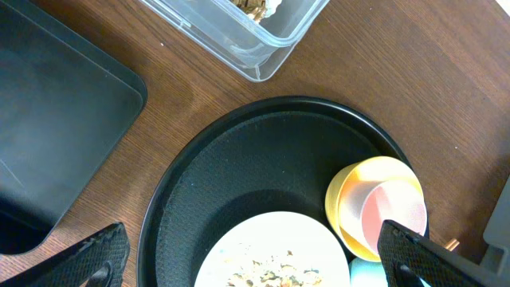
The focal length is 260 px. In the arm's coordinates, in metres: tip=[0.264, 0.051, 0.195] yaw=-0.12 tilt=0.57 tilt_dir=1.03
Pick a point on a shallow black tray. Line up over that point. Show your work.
Shallow black tray: pixel (73, 96)
Spot straight below the gripper: (208, 183)
Offset right in the image ~ -0.138 m
Offset up in the image ~ 0.090 m
Image right, in the arm's axes = (cos(yaw), sin(yaw)) = (cos(-0.12), sin(-0.12)) = (0.993, -0.120)
Image up, in the arm's axes = (-sin(yaw), cos(yaw)) = (0.120, 0.993)
Move = offset right * image right + offset up * image up = -0.138 * (0.993, -0.120) + 0.090 * (0.120, 0.993) = (-0.126, 0.106) m
Goal = tip + move = (0.264, 0.051) + (-0.126, 0.106) = (0.138, 0.157) m
Length of the move = sqrt((-0.126)**2 + 0.106**2) = 0.165 m
Lined up before moving (within 0.02 m)? 0.165 >= 0.02, so no
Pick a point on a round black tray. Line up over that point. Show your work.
Round black tray: pixel (257, 166)
Spot straight below the gripper: (208, 183)
Offset right in the image ~ 0.058 m
Offset up in the image ~ 0.020 m
Image right, in the arm's axes = (cos(yaw), sin(yaw)) = (cos(-0.12), sin(-0.12)) = (0.993, -0.120)
Image up, in the arm's axes = (-sin(yaw), cos(yaw)) = (0.120, 0.993)
Move = offset right * image right + offset up * image up = 0.058 * (0.993, -0.120) + 0.020 * (0.120, 0.993) = (0.060, 0.013) m
Goal = tip + move = (0.264, 0.051) + (0.060, 0.013) = (0.324, 0.064) m
Length of the move = sqrt(0.060**2 + 0.013**2) = 0.061 m
Lined up before moving (within 0.02 m)? 0.061 >= 0.02, so no
